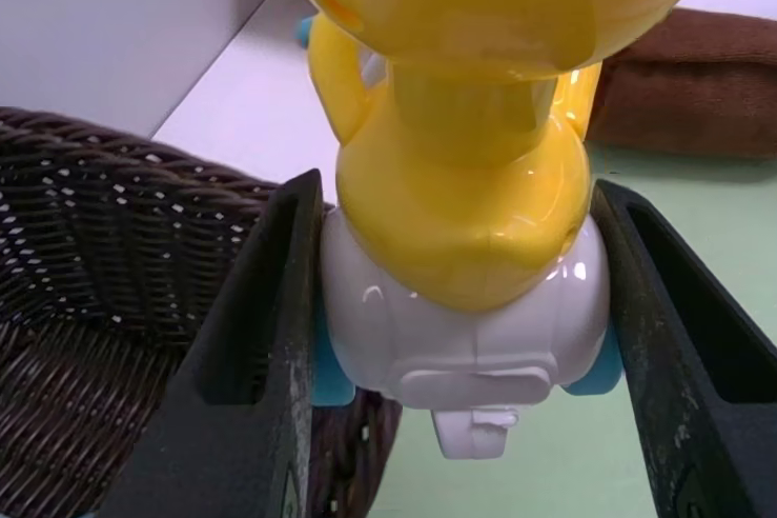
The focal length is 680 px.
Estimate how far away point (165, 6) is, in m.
0.36
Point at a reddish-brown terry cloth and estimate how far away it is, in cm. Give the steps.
Location: (727, 85)
Opposite edges: (718, 155), (733, 15)
Apparent span = sqrt((733 - 718)^2 + (155 - 15)^2) = 141 px
Physical span: about 7.0 cm
Distance = focal length * physical span / apparent span = 680 * 7.0 / 141 = 33.8 cm
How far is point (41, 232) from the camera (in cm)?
25.9
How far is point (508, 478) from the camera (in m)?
0.27
